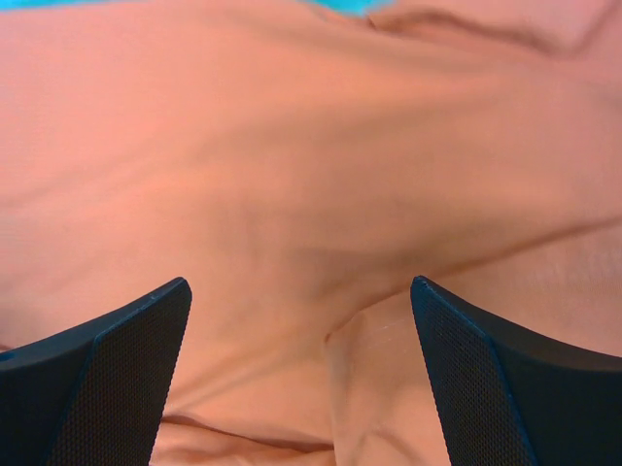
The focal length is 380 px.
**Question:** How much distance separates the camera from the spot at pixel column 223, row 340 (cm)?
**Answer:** Looks like 22 cm.

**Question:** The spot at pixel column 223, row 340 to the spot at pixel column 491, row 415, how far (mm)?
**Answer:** Just about 169 mm.

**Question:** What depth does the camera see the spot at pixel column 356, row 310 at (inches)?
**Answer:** The camera is 7 in from the spot at pixel column 356, row 310.

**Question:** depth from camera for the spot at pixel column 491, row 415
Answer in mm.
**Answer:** Close to 82 mm.

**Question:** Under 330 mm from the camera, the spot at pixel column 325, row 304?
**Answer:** Yes.

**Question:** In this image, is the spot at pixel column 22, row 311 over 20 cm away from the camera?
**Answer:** Yes.

